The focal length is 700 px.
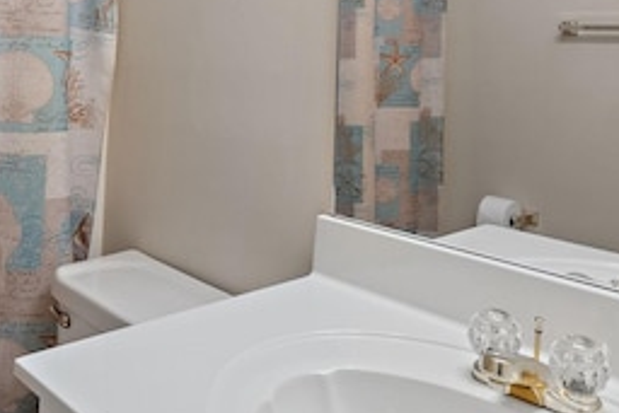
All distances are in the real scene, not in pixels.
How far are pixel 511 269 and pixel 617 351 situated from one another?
0.15m

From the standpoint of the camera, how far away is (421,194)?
44.1 inches

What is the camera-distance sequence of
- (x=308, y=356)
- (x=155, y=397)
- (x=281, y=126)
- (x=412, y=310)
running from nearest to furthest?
1. (x=155, y=397)
2. (x=308, y=356)
3. (x=412, y=310)
4. (x=281, y=126)

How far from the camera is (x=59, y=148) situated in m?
1.51

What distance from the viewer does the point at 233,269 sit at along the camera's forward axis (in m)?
1.39

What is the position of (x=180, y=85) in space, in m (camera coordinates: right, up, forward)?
(-0.28, 0.26, 1.46)

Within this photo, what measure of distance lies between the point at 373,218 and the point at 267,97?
0.31 metres

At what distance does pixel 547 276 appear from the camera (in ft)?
3.10

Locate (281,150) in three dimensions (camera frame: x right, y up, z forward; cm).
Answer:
(-5, 11, 127)

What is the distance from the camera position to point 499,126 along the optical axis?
3.42ft

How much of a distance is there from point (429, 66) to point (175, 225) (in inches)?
26.7

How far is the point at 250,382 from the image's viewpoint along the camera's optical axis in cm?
81

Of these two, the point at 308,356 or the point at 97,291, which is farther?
the point at 97,291

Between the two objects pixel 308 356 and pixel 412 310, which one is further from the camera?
pixel 412 310

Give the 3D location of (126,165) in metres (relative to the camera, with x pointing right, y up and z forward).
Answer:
(-0.43, 0.10, 1.62)

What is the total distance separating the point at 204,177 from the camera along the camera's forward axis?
1425 mm

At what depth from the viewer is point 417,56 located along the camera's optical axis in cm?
111

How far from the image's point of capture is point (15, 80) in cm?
144

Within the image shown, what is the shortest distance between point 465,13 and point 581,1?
0.17 meters

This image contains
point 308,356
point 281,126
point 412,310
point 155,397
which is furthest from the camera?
point 281,126

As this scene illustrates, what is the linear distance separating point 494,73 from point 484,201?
0.19m

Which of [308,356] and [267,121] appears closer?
[308,356]

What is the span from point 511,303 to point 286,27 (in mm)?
594
